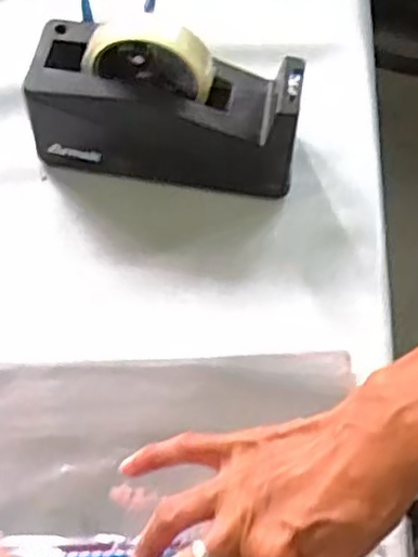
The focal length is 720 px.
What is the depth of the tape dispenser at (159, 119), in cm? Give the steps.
Edges: (23, 85), (297, 130)
Real size ≈ 20.9 cm
Size in pixels = √((297 − 23)² + (130 − 85)²) = 278 px
Depth = focal length × real size / size in pixels = 720 × 20.9 / 278 = 54.1 cm
